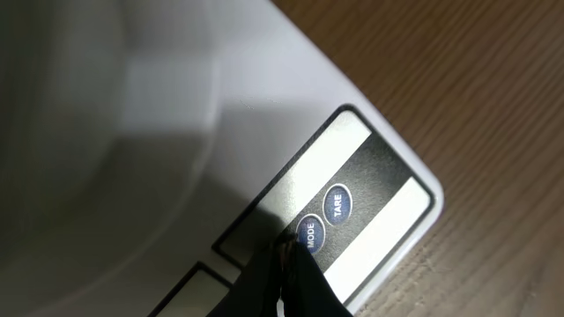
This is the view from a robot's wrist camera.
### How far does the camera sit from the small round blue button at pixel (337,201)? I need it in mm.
103 mm

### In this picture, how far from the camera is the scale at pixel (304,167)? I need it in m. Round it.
0.10 m

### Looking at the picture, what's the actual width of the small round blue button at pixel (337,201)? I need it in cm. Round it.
1 cm

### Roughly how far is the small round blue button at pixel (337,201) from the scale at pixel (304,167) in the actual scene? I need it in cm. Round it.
2 cm

